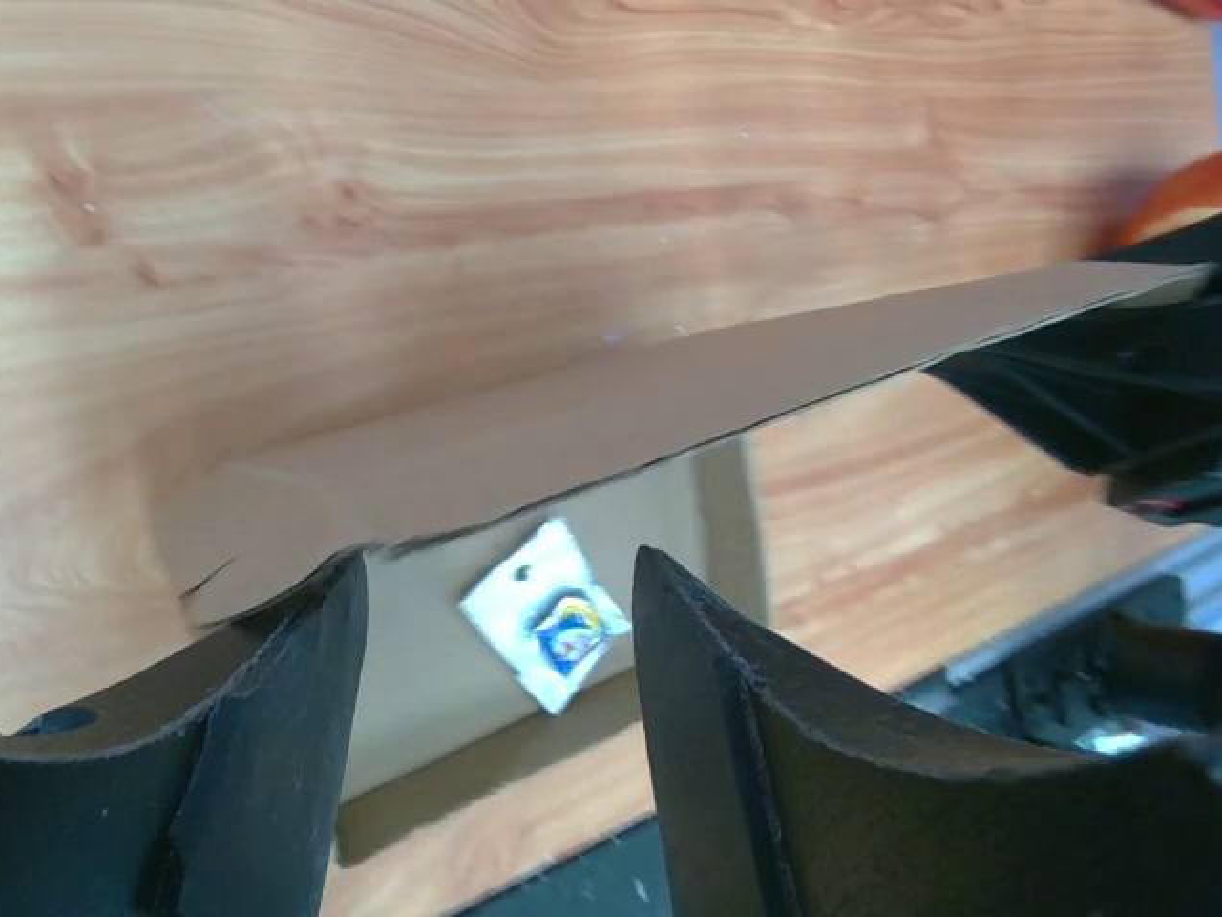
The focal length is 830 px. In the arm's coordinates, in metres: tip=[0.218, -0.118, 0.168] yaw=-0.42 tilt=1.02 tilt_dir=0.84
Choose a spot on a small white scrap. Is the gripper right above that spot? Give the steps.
Small white scrap: at (543, 612)
Where the gripper would land: (297, 535)
Gap right in the picture ≈ 0.098 m
Gap up in the picture ≈ -0.031 m
Picture right, in the arm's axes = (cos(yaw), sin(yaw)) = (cos(-0.42), sin(-0.42)) = (0.913, -0.408)
Picture up, in the arm's axes = (-sin(yaw), cos(yaw)) = (0.408, 0.913)
Move = gap right * picture right + gap up * picture up = 0.098 * (0.913, -0.408) + (-0.031) * (0.408, 0.913) = (0.077, -0.068) m
New position = tip + move = (0.218, -0.118) + (0.077, -0.068) = (0.295, -0.186) m
Distance to move = sqrt(0.077^2 + (-0.068)^2) = 0.103 m
Lined up (within 0.02 m)? 0.103 >= 0.02, so no
